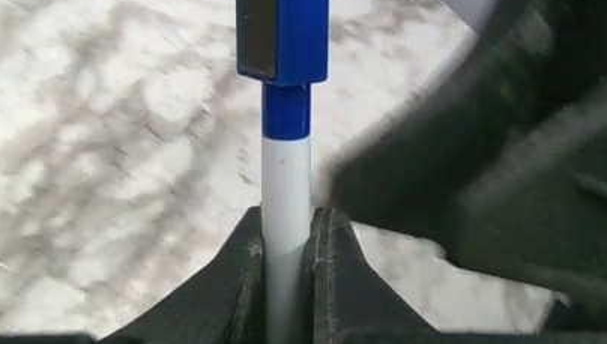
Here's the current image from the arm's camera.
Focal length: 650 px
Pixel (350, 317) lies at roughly 8.5 centimetres from the camera.
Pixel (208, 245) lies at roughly 43.8 centimetres from the camera.
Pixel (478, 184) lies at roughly 12.3 centimetres from the camera.
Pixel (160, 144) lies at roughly 46.4 centimetres from the camera.
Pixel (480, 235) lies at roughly 11.7 centimetres from the camera.
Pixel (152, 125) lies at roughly 47.1 centimetres from the camera.
